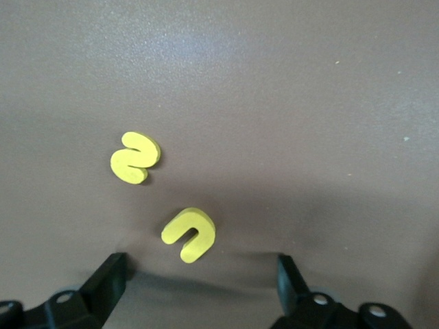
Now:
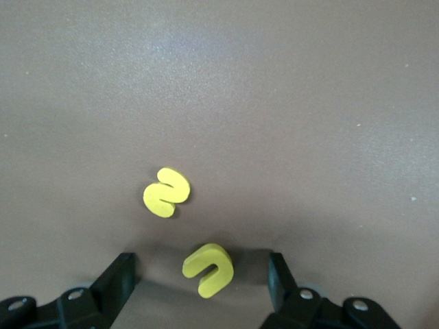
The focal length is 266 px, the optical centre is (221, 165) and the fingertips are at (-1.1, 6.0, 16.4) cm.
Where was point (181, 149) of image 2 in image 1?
[146, 111]
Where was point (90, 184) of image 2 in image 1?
[58, 158]
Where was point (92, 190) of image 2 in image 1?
[60, 165]
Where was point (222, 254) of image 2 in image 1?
[201, 216]
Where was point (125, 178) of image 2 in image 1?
[92, 148]
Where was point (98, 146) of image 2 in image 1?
[60, 118]
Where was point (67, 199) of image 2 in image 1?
[37, 176]
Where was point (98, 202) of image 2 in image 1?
[68, 176]
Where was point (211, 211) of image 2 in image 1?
[185, 173]
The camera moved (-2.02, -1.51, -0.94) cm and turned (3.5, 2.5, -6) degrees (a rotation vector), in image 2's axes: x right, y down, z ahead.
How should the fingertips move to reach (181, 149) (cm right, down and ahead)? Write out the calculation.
Match in image 1: (146, 111)
Lens distortion: small
Corrected for the turn = (146, 111) rotated by (-3.5, -2.5, 6) degrees = (140, 119)
Parallax in x = 140 − 181 = -41 px
Pixels from centre = 140 − 221 = -81 px
Depth = (focal length × move right − pixels from centre × move ahead) / parallax = (266 × (-2.02) − (-81) × (-0.94)) / (-41) = (-537.32 − 76.14) / (-41) = -613.46 / (-41) = 15.0 cm
Right of the camera = (x − centre x) × depth / focal length = (181 − 221) × 15.0 / 266 = -2.3 cm
Down from the camera = (y − centre y) × depth / focal length = (149 − 165) × 15.0 / 266 = -0.9 cm
Offset = (right, down, depth) − fingertips = (-2.3, -0.9, 15.0) − (-1.1, 6.0, 16.4) = (-1.2, -6.9, -1.4) cm
If I closed now, would that point be between the fingertips? no
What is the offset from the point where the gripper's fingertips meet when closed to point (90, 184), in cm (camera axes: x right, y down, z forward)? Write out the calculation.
Match in image 1: (58, 158)
Lens distortion: small
Corrected for the turn = (58, 158) rotated by (-3.5, -2.5, 6) degrees = (43, 156)
Parallax in x = 43 − 90 = -47 px
Pixels from centre = 43 − 221 = -178 px
Depth = (focal length × move right − pixels from centre × move ahead) / parallax = (266 × (-2.02) − (-178) × (-0.94)) / (-47) = (-537.32 − 167.32) / (-47) = -704.64 / (-47) = 15.0 cm
Right of the camera = (x − centre x) × depth / focal length = (90 − 221) × 15.0 / 266 = -7.4 cm
Down from the camera = (y − centre y) × depth / focal length = (184 − 165) × 15.0 / 266 = 1.1 cm
Offset = (right, down, depth) − fingertips = (-7.4, 1.1, 15.0) − (-1.1, 6.0, 16.4) = (-6.3, -4.9, -1.4) cm
If I closed now, would that point be between the fingertips? no
